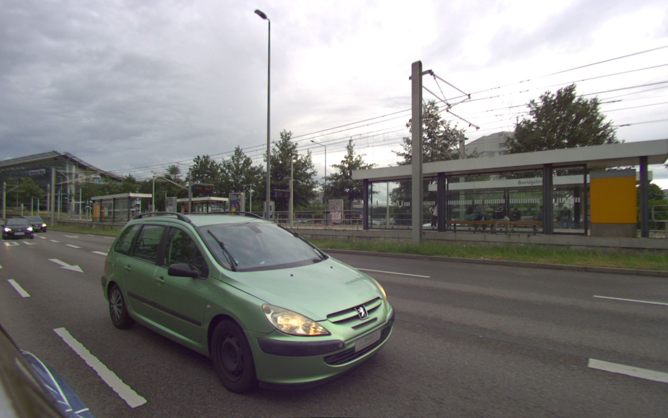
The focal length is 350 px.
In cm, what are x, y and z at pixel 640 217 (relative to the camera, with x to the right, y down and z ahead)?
(895, 26, 998)

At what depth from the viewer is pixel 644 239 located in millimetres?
9758

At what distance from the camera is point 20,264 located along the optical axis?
39.2ft

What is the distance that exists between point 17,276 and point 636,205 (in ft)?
57.2

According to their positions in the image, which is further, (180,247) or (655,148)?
(655,148)

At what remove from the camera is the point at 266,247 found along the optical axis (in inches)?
194

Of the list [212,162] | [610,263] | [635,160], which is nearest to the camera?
[610,263]

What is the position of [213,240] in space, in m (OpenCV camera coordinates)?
(-1.73, 0.47, 5.18)

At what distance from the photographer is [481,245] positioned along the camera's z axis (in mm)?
12434

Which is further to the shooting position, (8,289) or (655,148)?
(655,148)

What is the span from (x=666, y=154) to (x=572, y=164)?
2193 millimetres

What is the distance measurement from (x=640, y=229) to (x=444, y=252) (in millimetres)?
5399

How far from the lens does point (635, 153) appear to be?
9.91 meters

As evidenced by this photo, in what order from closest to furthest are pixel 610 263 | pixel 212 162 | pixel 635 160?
pixel 610 263
pixel 635 160
pixel 212 162

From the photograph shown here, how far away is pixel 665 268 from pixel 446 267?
4.69 metres

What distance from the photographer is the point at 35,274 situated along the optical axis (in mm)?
9750

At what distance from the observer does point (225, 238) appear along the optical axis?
5597 millimetres

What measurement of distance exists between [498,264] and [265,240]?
7.54 m

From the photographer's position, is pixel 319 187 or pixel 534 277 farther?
pixel 319 187

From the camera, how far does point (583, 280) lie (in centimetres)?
721

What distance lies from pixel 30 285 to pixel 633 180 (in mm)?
16132

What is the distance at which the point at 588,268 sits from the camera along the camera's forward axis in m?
8.54

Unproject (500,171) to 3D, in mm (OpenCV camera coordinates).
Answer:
(6074, -1255, 12301)
